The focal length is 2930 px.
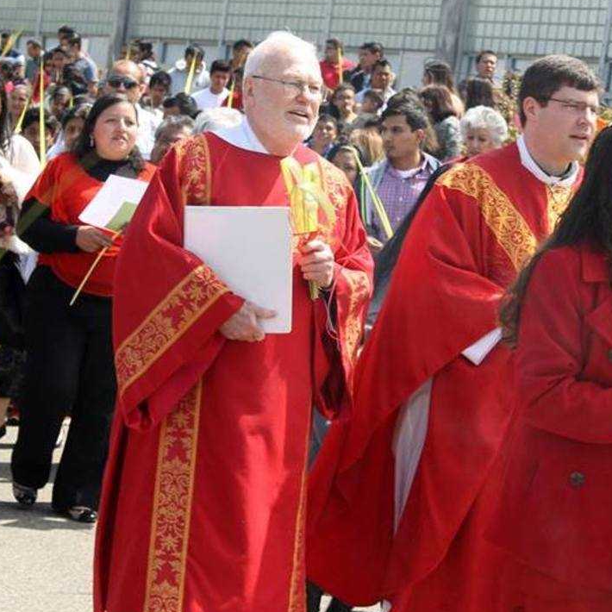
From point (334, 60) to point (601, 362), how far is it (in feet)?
64.4

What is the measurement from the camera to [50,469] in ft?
44.7

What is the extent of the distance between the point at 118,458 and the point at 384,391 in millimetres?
1046

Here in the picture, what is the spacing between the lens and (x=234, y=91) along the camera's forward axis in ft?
79.9

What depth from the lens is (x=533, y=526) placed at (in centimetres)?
719

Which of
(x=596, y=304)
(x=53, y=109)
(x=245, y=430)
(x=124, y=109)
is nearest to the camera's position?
(x=596, y=304)

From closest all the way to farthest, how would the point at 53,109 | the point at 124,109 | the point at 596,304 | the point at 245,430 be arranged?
the point at 596,304, the point at 245,430, the point at 124,109, the point at 53,109

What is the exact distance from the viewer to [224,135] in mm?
9168

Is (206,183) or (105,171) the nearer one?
(206,183)

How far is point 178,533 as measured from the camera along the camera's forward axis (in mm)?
8736

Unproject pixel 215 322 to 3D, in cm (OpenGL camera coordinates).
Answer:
(-27, -5, -863)

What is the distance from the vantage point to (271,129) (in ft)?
29.6

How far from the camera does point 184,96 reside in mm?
21540

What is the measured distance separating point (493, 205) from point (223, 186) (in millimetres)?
1020

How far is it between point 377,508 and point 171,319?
4.59 feet

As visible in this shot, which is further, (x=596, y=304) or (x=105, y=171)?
(x=105, y=171)

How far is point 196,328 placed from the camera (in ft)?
28.4

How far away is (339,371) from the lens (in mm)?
9166

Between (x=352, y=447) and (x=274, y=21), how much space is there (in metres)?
29.2

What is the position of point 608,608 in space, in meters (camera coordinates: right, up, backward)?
(0.73, -0.73, -7.08)

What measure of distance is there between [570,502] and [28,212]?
258 inches

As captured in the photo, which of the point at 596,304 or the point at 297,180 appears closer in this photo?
the point at 596,304

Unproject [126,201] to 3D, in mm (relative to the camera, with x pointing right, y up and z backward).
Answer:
(-771, 449, -12579)
